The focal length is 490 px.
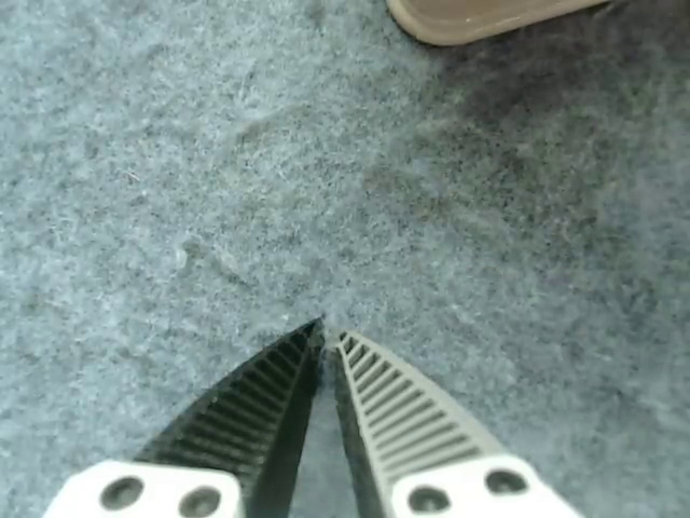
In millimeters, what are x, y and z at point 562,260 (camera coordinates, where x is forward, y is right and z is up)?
(129, 57, 0)

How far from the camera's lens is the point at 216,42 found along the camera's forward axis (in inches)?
5.72

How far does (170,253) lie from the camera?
0.463 feet

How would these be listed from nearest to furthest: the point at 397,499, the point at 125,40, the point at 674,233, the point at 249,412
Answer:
1. the point at 397,499
2. the point at 249,412
3. the point at 674,233
4. the point at 125,40

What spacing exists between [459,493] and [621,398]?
0.246ft

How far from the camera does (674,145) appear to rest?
0.13 meters

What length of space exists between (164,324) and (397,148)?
83 mm

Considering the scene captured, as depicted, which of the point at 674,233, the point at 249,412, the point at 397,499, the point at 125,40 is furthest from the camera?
the point at 125,40

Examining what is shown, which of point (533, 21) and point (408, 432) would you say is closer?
point (408, 432)

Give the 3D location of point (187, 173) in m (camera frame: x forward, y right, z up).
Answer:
(0.143, -0.046, 0.025)

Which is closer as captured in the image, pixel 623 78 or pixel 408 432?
pixel 408 432

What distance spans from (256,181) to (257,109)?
0.84 inches

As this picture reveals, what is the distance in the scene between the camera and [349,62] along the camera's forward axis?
140 millimetres

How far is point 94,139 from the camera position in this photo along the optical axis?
14.7 centimetres

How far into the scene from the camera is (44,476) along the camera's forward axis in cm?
14.1

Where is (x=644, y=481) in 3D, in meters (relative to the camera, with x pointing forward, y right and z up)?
(0.122, 0.075, -0.056)

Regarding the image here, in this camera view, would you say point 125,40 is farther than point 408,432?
Yes

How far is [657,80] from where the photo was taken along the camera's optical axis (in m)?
0.13

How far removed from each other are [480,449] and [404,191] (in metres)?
0.07

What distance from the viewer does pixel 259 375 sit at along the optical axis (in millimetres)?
107

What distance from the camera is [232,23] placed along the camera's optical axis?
0.14m

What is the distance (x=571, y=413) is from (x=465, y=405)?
27mm

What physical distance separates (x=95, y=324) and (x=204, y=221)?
1.72 inches
